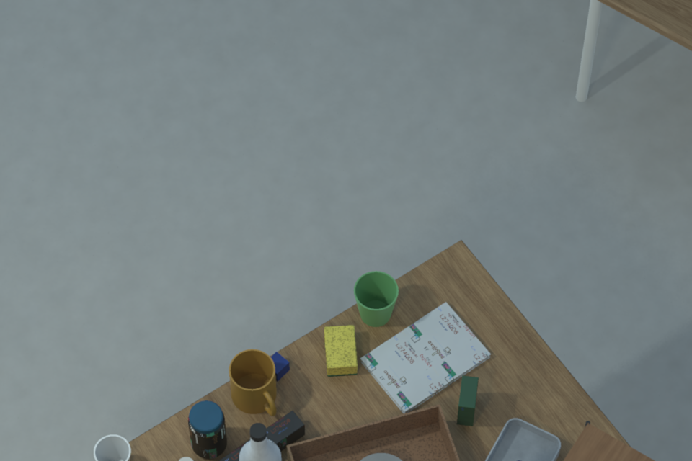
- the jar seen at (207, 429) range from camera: 4.36 meters
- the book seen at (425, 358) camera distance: 4.56 meters
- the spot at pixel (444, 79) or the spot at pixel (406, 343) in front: the spot at pixel (406, 343)
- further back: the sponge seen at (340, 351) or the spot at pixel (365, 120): the spot at pixel (365, 120)
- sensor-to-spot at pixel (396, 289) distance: 4.54 meters
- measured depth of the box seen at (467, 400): 4.44 meters
